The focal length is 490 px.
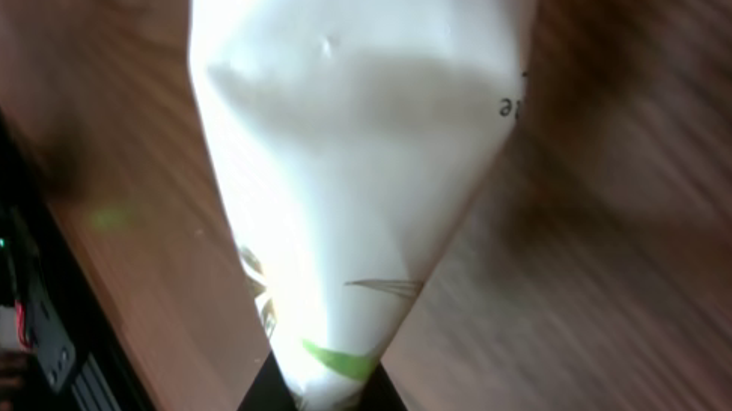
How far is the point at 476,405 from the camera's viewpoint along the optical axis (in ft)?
0.582

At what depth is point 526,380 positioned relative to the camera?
16.5 cm

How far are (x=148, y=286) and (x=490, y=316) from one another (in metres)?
0.212

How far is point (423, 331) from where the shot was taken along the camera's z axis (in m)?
0.183

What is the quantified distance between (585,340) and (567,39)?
0.087m

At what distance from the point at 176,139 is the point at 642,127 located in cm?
20.4

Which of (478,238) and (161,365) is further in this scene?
(161,365)

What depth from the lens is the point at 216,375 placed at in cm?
26.5

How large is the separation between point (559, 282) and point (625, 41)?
0.228 feet

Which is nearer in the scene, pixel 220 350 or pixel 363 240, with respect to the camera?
pixel 363 240

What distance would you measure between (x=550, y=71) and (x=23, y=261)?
1.176 feet

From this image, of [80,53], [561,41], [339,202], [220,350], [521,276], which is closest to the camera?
[339,202]

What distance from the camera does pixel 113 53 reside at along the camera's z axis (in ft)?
0.856

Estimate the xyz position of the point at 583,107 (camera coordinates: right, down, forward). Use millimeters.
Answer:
(59, -27, 138)

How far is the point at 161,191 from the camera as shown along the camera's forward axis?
0.261 meters

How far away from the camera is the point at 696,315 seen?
13.5cm

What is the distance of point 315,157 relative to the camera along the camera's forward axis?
0.064 meters

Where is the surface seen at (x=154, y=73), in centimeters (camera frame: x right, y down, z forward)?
(-11.1, -6.9, 24.3)

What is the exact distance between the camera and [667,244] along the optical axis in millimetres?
135

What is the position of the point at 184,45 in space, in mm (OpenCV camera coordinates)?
(-88, -77, 226)

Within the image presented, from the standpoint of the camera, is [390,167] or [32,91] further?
[32,91]

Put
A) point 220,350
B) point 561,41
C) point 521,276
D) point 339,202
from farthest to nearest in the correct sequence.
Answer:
point 220,350
point 521,276
point 561,41
point 339,202

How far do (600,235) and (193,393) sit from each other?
9.48 inches
